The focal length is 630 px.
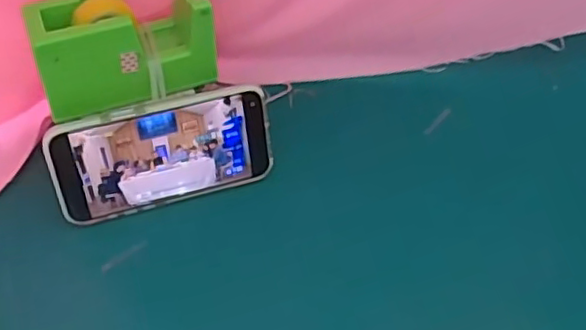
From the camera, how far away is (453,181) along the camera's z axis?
52.2 centimetres

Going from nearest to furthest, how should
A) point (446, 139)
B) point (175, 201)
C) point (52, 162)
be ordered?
point (52, 162) < point (175, 201) < point (446, 139)

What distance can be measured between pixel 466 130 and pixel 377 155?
82 mm

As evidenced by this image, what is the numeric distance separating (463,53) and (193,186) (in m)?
0.272

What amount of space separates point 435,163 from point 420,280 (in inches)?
3.82

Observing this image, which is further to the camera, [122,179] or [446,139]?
[446,139]

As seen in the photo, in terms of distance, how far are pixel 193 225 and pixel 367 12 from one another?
0.231 metres

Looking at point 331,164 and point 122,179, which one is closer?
point 122,179

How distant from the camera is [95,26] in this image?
43.3cm

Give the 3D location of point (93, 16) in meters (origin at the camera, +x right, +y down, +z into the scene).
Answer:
(-0.140, -0.104, 0.436)

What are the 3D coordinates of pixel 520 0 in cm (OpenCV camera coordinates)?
(20.3, -14.7, 57.4)

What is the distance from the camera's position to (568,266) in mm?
483

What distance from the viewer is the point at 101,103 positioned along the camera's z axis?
0.462 m

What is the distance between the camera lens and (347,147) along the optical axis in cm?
54.8

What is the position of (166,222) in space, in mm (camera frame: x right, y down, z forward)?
(-103, 47, 510)

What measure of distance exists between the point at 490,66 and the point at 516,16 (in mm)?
49

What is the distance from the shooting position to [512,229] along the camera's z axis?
50.0cm

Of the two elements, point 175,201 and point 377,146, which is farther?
point 377,146

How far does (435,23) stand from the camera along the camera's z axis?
548 millimetres

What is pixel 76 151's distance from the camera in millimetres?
439

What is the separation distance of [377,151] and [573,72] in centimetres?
20.8

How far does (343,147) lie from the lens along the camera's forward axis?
0.548 m

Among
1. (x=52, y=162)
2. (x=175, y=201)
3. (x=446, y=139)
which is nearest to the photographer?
(x=52, y=162)
